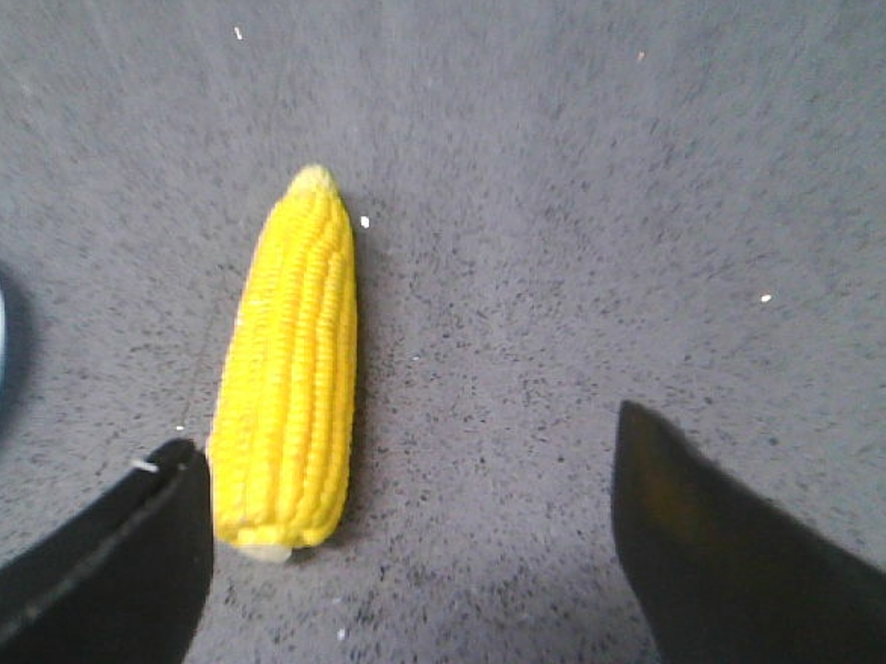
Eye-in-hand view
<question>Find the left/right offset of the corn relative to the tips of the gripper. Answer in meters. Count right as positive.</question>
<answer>-0.046</answer>
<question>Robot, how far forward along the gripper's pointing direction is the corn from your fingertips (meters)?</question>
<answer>0.131</answer>
